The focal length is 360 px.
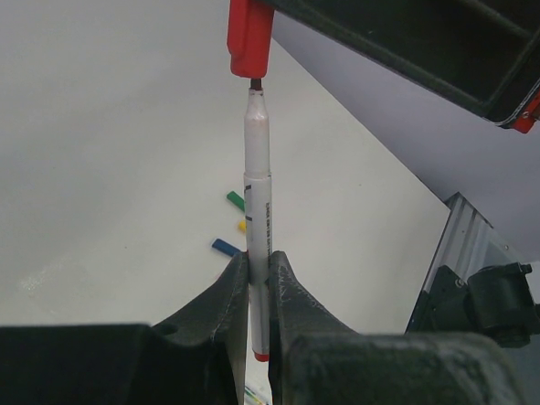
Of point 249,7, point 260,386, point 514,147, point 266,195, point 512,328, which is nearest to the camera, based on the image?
point 249,7

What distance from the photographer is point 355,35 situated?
0.095 m

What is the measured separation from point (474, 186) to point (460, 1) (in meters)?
0.668

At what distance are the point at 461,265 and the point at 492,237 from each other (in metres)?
0.141

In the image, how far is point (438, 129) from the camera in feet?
2.112

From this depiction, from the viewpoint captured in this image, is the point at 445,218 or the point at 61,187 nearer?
the point at 61,187

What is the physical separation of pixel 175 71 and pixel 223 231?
0.257m

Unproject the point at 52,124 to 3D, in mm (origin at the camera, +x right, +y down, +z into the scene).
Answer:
(-241, -86, 397)

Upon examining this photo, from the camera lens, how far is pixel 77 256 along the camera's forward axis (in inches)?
13.55

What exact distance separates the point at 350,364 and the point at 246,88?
0.577 meters

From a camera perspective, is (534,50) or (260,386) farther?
(260,386)

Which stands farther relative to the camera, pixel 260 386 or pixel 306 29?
pixel 306 29

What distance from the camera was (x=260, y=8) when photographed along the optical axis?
3.63 inches

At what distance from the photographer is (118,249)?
365 millimetres

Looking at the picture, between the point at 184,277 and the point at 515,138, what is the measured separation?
0.578 meters

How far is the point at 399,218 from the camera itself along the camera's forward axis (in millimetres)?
591

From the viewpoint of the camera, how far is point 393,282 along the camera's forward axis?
1.688 feet

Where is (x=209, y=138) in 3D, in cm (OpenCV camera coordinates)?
(-8.2, -8.8, 48.9)

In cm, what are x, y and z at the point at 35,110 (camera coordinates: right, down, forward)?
(-26.0, -10.2, 39.6)

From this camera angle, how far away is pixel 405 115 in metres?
0.662

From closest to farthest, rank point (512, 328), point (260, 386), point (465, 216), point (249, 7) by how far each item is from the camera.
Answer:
1. point (249, 7)
2. point (260, 386)
3. point (512, 328)
4. point (465, 216)

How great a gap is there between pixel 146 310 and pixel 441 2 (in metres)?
0.344

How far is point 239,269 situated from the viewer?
120 mm
